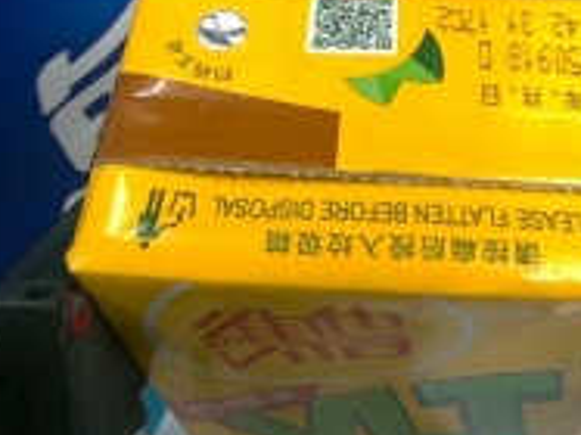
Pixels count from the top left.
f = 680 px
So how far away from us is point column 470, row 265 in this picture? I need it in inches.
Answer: 2.5
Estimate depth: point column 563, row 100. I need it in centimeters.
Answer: 7.3
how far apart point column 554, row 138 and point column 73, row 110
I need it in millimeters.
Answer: 88
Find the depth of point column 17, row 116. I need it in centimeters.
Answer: 11.6
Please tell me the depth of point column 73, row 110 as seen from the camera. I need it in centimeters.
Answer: 12.6
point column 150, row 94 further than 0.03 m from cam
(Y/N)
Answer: Y
